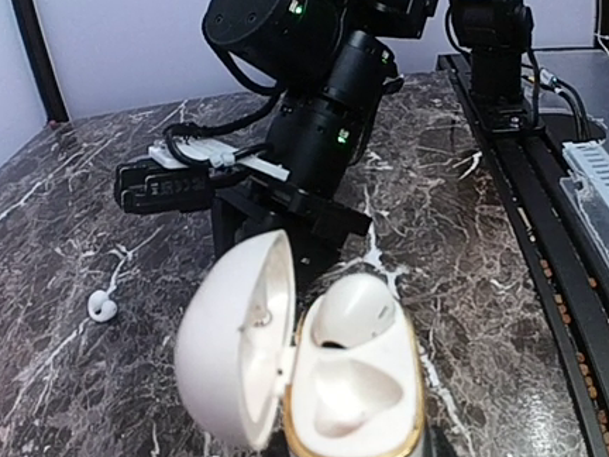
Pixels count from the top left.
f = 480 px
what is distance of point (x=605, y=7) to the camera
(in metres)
0.620 m
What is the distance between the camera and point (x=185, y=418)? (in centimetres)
27.1 cm
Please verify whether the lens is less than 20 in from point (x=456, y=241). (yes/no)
yes
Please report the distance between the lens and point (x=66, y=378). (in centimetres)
30.7 cm
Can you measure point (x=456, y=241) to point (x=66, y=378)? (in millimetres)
305 mm
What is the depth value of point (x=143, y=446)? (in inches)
10.1 in
